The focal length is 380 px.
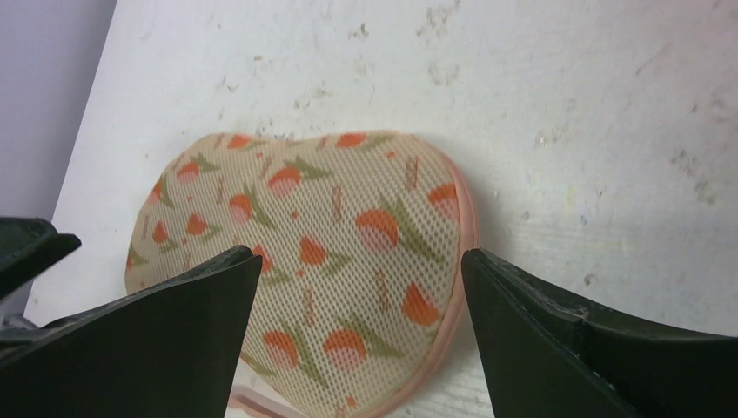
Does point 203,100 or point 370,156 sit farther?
point 203,100

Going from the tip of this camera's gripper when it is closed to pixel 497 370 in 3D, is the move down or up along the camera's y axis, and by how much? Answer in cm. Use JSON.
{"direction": "down", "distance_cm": 3.0}

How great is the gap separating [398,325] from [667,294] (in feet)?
0.417

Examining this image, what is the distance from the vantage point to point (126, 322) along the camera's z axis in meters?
0.074

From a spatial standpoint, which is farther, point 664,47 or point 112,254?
point 112,254

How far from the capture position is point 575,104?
214 mm

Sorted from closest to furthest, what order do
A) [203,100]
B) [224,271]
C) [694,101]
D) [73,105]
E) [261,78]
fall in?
1. [224,271]
2. [694,101]
3. [261,78]
4. [203,100]
5. [73,105]

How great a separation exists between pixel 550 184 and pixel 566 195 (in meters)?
0.011

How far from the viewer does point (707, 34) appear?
0.617 feet

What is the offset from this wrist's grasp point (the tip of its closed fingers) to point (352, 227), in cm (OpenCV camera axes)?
(-0.4, -0.8, 6.0)

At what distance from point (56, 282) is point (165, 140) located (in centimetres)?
27.1

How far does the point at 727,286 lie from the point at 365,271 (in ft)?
0.538

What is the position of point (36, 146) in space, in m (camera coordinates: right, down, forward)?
(-0.507, -0.095, 0.573)

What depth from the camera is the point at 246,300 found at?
0.137 meters

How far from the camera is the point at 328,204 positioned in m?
0.224

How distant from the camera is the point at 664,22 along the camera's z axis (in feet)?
0.653

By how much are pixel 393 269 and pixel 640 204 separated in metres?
0.128

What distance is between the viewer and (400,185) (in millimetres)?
200

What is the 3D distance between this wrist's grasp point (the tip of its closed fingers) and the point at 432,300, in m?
0.052

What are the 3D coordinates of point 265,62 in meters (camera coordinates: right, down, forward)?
(-0.100, -0.145, 0.373)

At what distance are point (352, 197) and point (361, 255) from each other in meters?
0.034

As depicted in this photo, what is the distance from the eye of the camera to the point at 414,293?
0.184 meters

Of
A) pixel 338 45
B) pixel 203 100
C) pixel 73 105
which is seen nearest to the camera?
pixel 338 45

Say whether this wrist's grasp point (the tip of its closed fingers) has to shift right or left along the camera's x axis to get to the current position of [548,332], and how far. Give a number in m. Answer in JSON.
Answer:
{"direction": "right", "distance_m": 0.043}

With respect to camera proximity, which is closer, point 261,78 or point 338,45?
point 338,45

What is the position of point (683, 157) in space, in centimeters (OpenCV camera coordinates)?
(15.5, -2.5, 18.2)

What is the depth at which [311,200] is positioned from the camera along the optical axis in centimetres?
23.3
